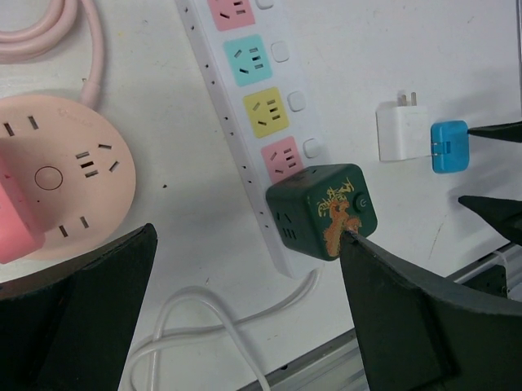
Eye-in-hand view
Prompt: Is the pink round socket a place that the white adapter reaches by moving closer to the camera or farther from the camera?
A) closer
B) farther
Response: A

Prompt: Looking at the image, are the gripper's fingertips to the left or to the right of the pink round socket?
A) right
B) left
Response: A

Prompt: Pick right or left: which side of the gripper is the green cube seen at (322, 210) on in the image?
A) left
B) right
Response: B

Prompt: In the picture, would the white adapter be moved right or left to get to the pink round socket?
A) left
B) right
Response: A

